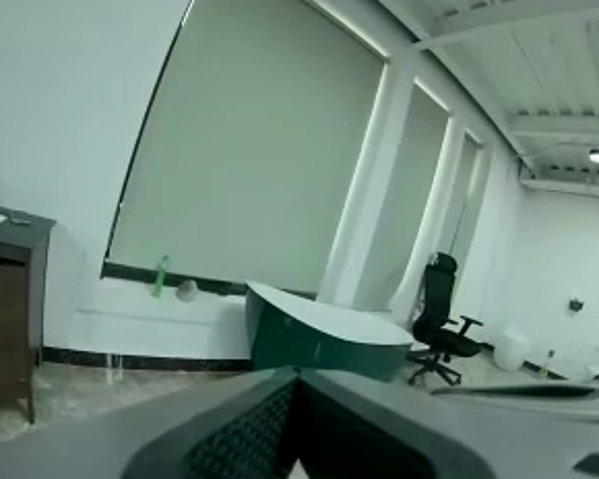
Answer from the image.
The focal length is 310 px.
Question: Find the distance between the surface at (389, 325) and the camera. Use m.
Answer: Roughly 2.193 m from the viewpoint.

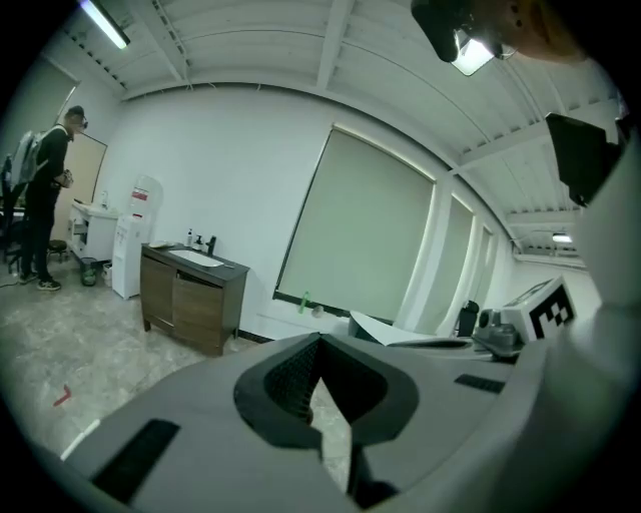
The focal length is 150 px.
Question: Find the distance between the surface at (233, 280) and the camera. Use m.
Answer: Roughly 1.010 m from the viewpoint.

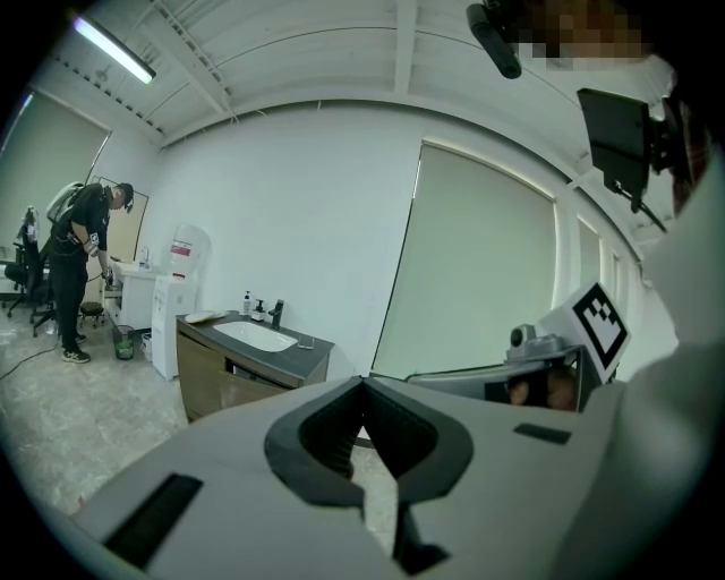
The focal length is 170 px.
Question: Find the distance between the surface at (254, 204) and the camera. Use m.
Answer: Roughly 1.157 m from the viewpoint.

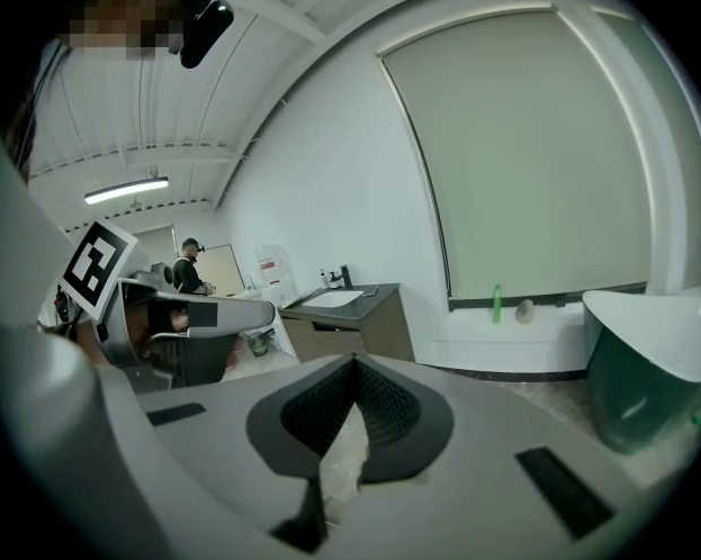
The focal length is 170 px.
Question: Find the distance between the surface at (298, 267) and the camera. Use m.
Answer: Roughly 1.794 m from the viewpoint.

